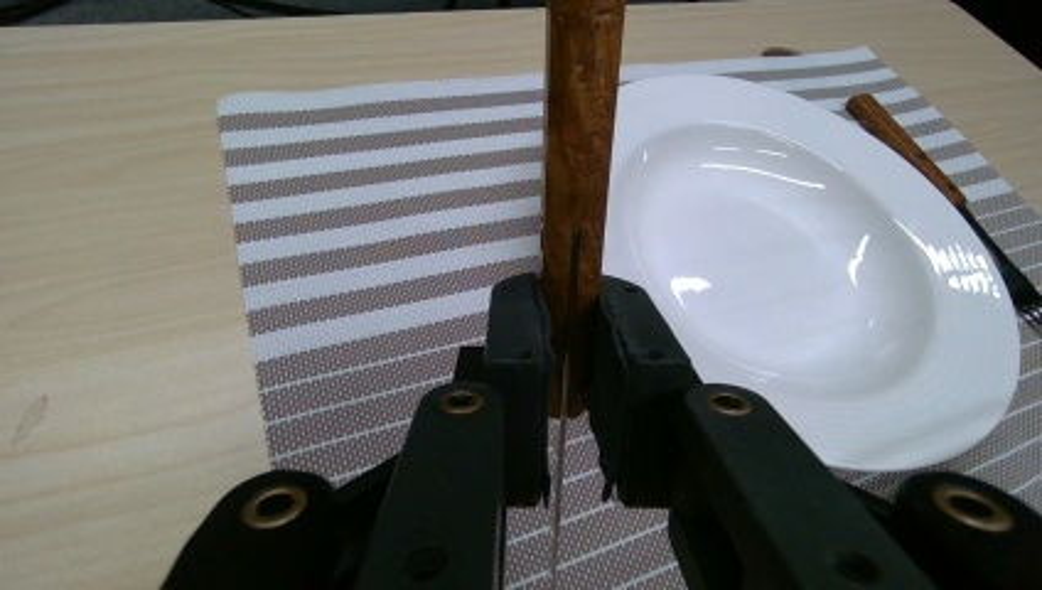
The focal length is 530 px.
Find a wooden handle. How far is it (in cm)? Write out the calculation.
Pixel: (568, 131)
Endpoints: (543, 205), (605, 208)
Span in the image = sqrt((605 - 543)^2 + (208 - 205)^2) = 62 px
Real span: about 1.0 cm
Distance = focal length * real span / span in the image = 530 * 1.0 / 62 = 8.5 cm
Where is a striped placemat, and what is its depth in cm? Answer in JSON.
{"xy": [384, 183], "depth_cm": 25.3}
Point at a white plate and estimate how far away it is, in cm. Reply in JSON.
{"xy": [812, 266], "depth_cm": 26.1}
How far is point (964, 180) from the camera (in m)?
0.34
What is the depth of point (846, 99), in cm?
36.2
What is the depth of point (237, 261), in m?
0.22
